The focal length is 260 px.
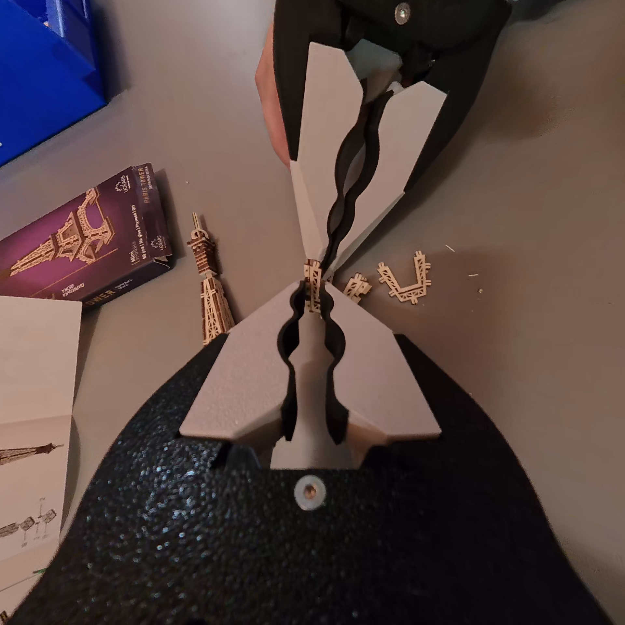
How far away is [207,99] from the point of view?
0.230 metres

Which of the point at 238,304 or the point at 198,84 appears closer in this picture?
the point at 238,304

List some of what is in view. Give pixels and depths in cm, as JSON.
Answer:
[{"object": "plain grey table", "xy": [507, 202], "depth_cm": 15.9}, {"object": "tower", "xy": [209, 281], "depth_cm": 18.0}]

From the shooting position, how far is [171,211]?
21.6cm

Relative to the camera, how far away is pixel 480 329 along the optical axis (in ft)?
0.490

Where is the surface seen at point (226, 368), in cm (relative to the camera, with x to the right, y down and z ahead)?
(-2.7, 1.7, 8.2)

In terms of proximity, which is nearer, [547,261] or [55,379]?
[547,261]

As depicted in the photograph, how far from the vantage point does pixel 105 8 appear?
0.950 feet

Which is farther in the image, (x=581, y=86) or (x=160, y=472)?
(x=581, y=86)

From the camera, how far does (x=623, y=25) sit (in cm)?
16.2

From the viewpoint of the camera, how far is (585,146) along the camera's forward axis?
0.154 m

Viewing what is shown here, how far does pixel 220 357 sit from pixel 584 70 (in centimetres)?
27.0

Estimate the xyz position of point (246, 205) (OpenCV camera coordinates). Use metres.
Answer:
(-0.050, -0.082, 0.201)

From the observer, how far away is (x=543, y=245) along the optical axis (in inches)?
5.91

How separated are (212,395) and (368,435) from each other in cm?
4.3

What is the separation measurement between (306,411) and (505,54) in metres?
0.271

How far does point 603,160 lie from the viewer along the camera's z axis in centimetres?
15.1

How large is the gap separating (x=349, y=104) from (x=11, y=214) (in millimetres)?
346
